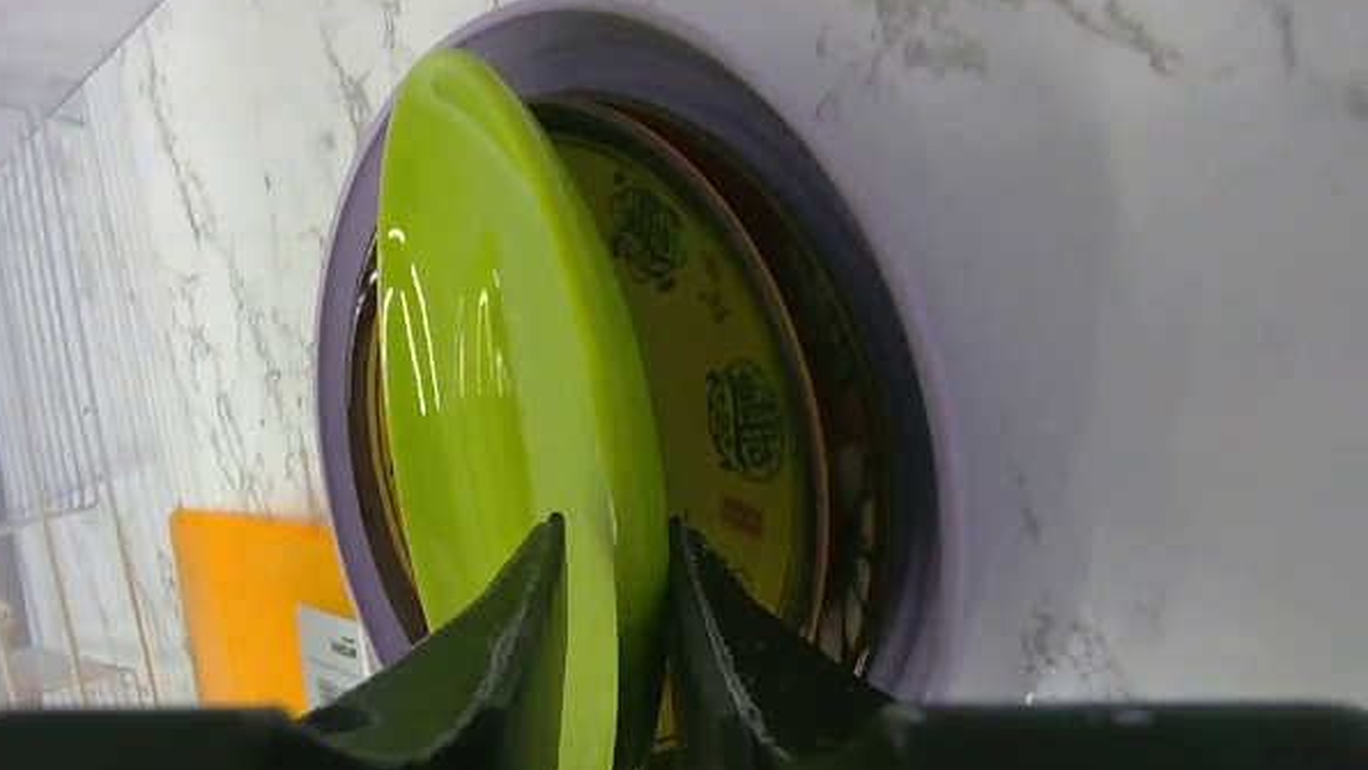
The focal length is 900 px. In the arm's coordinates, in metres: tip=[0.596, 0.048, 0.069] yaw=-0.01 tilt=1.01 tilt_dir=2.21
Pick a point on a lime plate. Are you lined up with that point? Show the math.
Lime plate: at (518, 405)
Going straight down, the gripper lands at: (616, 543)
Error right in the picture ≈ -0.034 m
Error up in the picture ≈ 0.020 m
Picture right, in the arm's axes = (cos(yaw), sin(yaw)) = (cos(-0.01), sin(-0.01)) = (1.000, -0.010)
Picture up, in the arm's axes = (-sin(yaw), cos(yaw)) = (0.010, 1.000)
Move = error right × picture right + error up × picture up = -0.034 × (1.000, -0.010) + 0.020 × (0.010, 1.000) = (-0.034, 0.020) m
New position = tip + move = (0.596, 0.048) + (-0.034, 0.020) = (0.562, 0.068) m
Length of the move = √((-0.034)² + 0.020²) = 0.039 m
Lined up (within 0.02 m)? 0.039 ≥ 0.02, so no
